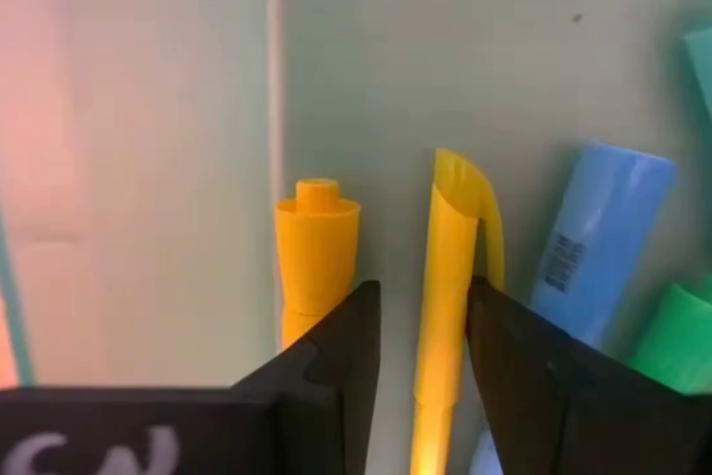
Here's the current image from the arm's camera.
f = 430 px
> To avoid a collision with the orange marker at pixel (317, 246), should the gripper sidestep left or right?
right
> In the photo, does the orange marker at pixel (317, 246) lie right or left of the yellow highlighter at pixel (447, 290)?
left
